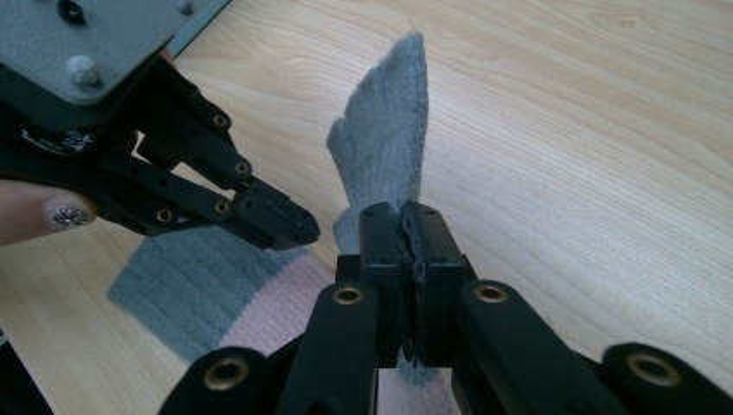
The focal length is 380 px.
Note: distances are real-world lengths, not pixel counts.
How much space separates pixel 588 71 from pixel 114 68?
25.8 centimetres

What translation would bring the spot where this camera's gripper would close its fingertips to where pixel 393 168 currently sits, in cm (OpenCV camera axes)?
(0.2, -2.2, 3.7)

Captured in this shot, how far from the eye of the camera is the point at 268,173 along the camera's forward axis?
0.260 m

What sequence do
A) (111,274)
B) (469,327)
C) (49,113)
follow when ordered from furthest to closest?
(111,274), (49,113), (469,327)

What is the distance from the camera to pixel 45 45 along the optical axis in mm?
80

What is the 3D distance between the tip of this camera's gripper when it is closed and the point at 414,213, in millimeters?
9

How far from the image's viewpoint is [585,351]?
185mm

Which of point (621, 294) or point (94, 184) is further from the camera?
point (621, 294)

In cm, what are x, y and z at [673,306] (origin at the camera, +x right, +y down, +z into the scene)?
(15.2, 4.9, 18.5)

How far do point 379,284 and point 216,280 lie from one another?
0.578ft

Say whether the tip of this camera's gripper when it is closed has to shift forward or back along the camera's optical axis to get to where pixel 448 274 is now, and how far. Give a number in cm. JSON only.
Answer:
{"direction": "back", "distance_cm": 3.6}

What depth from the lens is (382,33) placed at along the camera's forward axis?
28.6 centimetres

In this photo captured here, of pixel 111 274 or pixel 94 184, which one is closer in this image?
pixel 94 184

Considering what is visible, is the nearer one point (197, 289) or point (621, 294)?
point (621, 294)

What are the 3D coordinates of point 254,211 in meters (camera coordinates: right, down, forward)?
(-0.048, 0.002, 0.164)

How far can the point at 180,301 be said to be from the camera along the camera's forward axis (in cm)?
22.7

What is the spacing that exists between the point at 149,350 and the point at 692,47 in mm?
384

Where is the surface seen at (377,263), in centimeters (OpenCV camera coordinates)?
(0.2, 1.2, 7.8)

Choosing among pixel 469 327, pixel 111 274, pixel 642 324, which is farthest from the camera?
pixel 111 274

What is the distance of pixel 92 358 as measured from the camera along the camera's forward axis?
0.235 metres

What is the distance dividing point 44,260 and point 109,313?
7.7 cm

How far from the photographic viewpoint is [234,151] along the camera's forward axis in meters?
0.163

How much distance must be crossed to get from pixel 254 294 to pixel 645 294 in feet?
0.677

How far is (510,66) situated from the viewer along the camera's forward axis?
253 mm

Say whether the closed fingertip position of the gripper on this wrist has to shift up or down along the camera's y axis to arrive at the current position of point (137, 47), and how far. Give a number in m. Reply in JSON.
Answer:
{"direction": "up", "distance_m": 0.046}

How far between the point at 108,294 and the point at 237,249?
9.9 centimetres

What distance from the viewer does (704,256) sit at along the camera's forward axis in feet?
0.623
